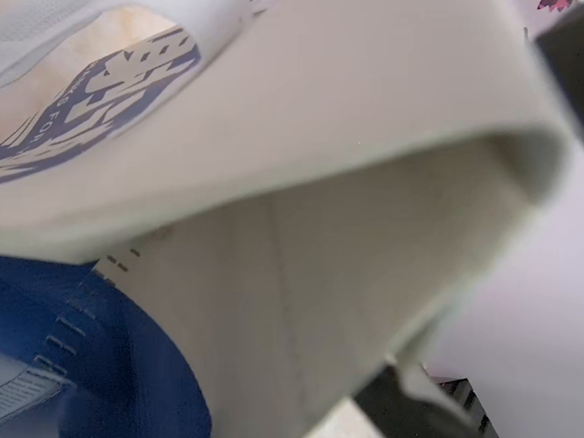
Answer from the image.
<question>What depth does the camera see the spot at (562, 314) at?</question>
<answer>about 536 mm</answer>
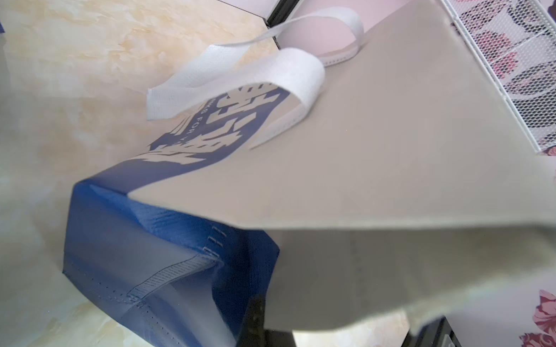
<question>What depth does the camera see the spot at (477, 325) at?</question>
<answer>about 484 mm</answer>
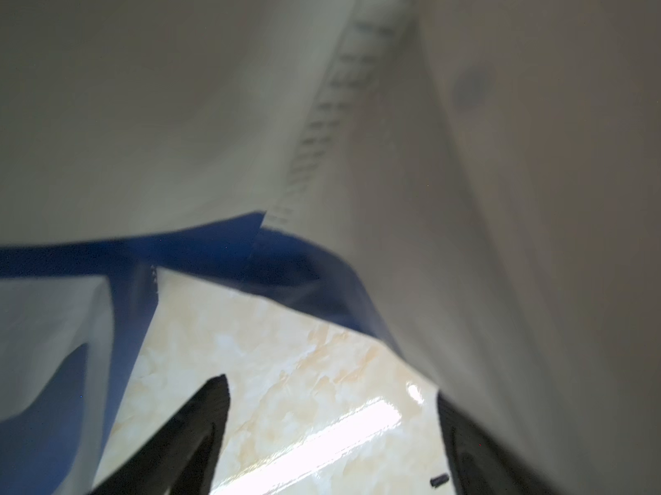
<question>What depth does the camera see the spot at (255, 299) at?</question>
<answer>about 245 mm</answer>
